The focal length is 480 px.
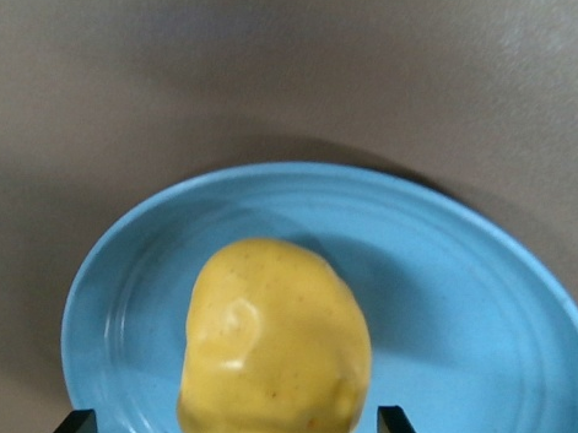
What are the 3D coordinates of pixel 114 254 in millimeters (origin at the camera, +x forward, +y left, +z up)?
(171, 64, -14)

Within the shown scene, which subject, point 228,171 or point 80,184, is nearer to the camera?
point 228,171

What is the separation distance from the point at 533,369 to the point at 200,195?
0.127m

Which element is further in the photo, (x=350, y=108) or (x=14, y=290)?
(x=14, y=290)

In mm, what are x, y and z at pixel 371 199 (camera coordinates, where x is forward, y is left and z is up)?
(153, -26, 5)

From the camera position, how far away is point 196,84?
0.524 feet

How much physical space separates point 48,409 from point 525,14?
26.5 centimetres

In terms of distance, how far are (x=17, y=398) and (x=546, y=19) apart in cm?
27.9

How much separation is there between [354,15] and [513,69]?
48 mm

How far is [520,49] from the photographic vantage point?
137 mm

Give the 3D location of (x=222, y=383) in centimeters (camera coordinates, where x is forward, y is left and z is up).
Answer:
(13.5, 1.9, -4.9)

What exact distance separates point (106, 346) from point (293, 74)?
13.2 centimetres

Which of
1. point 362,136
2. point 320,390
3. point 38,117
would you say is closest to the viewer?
point 320,390

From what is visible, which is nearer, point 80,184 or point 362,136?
point 362,136

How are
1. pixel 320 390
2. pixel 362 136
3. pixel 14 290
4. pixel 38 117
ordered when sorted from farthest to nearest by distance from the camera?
pixel 14 290
pixel 38 117
pixel 362 136
pixel 320 390

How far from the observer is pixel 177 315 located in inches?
7.36

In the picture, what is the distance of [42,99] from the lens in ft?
0.571

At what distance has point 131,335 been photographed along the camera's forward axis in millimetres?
192

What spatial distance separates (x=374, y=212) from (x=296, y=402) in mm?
64

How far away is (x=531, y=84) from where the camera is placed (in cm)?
14.0

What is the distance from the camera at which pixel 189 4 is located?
152 millimetres

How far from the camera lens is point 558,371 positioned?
0.515 ft

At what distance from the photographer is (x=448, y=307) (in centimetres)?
16.4
